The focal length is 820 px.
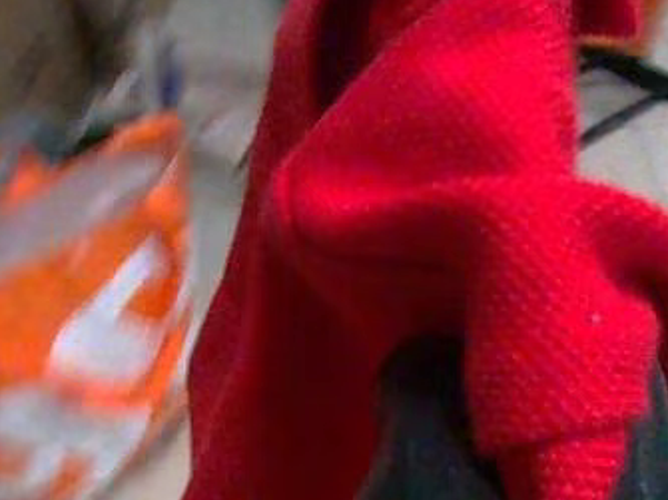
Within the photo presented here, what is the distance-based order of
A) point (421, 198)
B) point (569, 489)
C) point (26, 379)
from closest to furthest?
point (569, 489) < point (421, 198) < point (26, 379)

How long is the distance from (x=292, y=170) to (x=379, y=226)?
0.064 ft

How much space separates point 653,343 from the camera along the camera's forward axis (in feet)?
0.210

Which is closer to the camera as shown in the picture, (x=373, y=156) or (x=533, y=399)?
(x=533, y=399)

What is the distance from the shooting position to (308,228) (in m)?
0.090

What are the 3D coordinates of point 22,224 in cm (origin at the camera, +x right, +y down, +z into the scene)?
(-26.6, -2.1, 75.0)

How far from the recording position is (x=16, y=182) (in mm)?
790

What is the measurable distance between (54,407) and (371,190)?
730mm

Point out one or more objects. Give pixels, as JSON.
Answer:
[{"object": "red knitted garment", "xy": [453, 172]}]

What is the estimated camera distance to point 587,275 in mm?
64

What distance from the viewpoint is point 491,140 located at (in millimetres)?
81

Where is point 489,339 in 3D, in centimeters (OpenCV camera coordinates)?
(1.3, 0.7, 6.5)

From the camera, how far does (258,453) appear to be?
111mm

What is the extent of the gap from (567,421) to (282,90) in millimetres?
95

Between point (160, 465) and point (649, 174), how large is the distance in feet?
2.556

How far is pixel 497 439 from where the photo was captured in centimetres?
6.1

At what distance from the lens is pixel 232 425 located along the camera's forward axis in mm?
113

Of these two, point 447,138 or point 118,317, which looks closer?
point 447,138
